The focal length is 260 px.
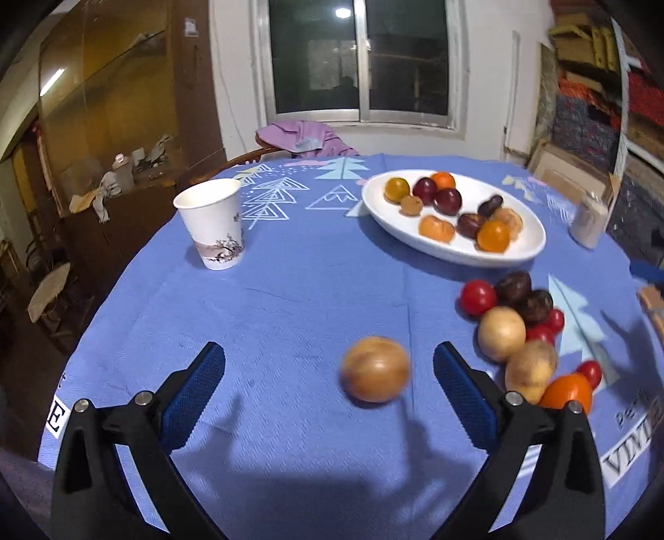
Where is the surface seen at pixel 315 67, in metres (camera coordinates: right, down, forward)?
(-0.071, -1.177, 1.111)

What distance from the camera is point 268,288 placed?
0.239m

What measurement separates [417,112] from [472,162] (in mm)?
952

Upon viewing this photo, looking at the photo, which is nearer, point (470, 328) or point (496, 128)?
point (470, 328)

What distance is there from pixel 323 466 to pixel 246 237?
0.273 metres

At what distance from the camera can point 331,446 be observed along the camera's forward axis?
0.422 ft

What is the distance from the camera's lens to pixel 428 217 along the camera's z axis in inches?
9.89

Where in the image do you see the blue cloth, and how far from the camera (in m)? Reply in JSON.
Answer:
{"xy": [291, 291], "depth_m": 0.235}

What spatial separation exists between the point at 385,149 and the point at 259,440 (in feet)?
4.774

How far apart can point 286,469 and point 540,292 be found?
235 mm

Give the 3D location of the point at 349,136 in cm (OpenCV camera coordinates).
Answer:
(11.9, -75.3, 125.7)

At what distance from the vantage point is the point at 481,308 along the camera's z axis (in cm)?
18.1

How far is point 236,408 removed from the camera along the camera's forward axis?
0.147 meters

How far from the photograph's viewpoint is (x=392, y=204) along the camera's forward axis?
0.348 metres

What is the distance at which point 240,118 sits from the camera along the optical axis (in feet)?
3.834

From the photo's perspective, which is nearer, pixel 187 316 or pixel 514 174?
pixel 187 316

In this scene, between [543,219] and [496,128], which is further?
[496,128]

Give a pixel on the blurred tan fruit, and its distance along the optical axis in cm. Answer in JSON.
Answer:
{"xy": [374, 369], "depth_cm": 13.0}

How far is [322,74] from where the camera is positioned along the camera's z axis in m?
1.134
